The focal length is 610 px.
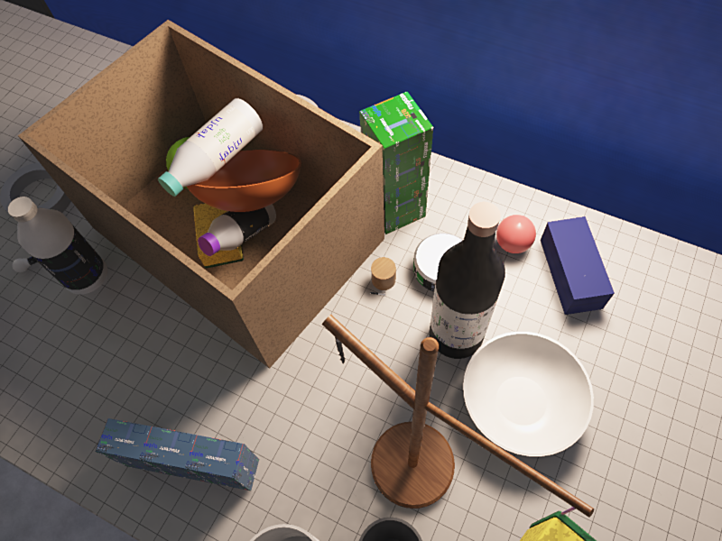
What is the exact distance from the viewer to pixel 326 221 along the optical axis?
0.727m

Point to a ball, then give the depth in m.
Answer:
(516,233), 0.863 m

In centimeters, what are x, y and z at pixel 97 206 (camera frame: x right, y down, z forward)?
(-33.6, -8.1, 77.7)

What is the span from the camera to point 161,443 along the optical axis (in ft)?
2.322

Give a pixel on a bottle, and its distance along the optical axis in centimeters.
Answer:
(212, 146), 77.8 centimeters

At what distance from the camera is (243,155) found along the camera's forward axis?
0.921 meters

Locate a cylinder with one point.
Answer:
(384, 273)

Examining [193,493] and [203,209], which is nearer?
[193,493]

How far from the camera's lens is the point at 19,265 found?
0.916 metres

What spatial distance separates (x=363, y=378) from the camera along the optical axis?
828mm

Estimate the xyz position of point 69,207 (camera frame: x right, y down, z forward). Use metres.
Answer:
(-0.471, -0.101, 0.986)

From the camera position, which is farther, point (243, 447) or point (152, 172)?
point (152, 172)

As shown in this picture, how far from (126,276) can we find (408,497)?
1.711 feet

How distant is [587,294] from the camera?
2.675 feet

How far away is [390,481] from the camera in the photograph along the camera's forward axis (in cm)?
75.0

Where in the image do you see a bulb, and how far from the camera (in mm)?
(23,264), 919 mm

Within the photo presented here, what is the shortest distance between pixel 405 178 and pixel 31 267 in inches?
23.17

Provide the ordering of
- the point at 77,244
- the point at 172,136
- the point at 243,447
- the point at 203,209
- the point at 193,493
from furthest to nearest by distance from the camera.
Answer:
the point at 172,136, the point at 203,209, the point at 77,244, the point at 193,493, the point at 243,447

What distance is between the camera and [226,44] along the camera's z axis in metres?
1.176

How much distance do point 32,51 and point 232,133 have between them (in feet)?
2.086

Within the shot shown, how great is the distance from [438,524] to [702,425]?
36.1 centimetres
